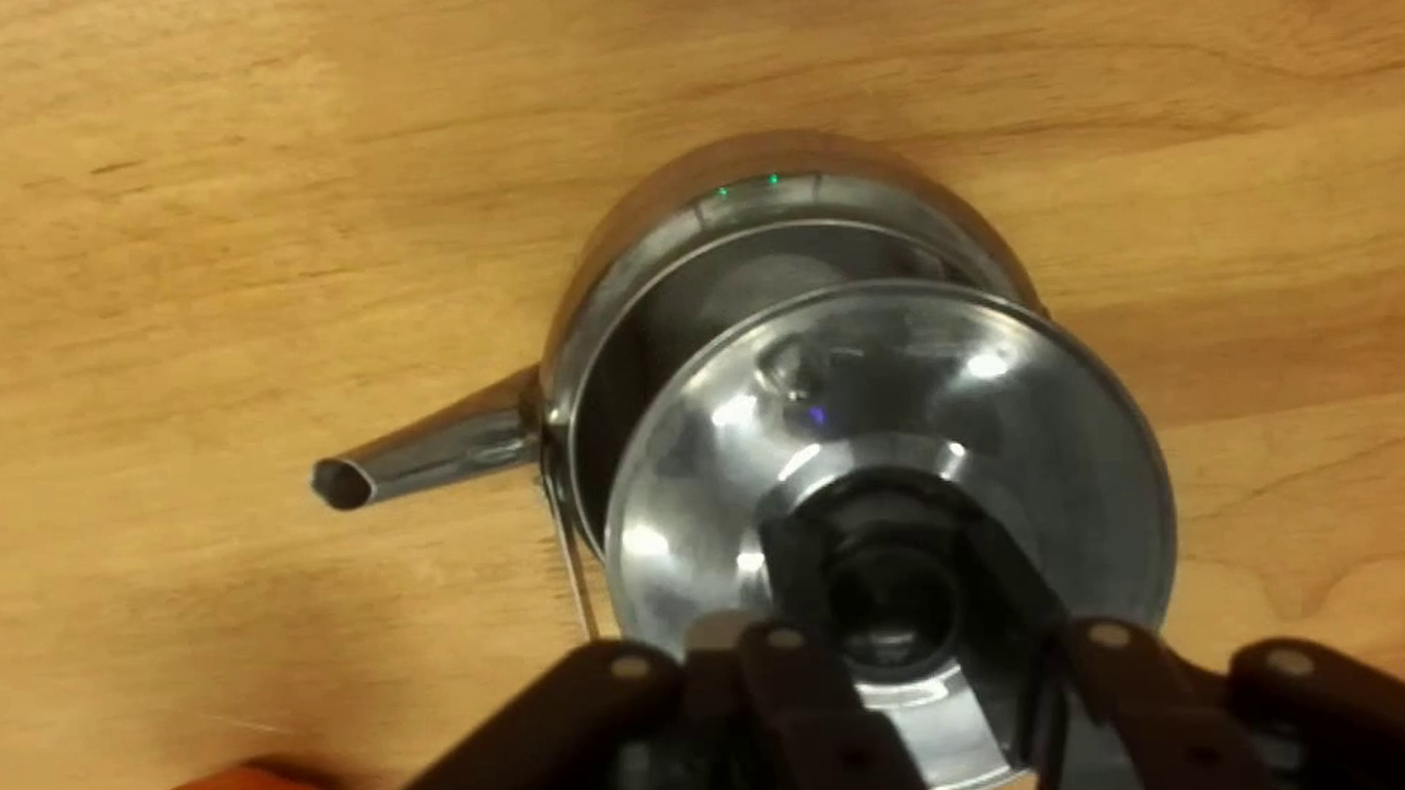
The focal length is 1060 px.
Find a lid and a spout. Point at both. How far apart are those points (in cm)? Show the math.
Lid: pixel (907, 376), depth: about 16.1 cm
Spout: pixel (468, 441), depth: about 24.9 cm
Difference across the image: about 8.6 cm
Depth difference = 24.9 - 16.1 = 8.8 cm
Total distance = sqrt(difference across the image^2 + depth difference^2) = sqrt(8.6^2 + 8.8^2) = 12.3 cm
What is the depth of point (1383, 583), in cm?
31.8
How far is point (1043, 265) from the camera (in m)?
0.28
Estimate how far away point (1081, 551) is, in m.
0.17
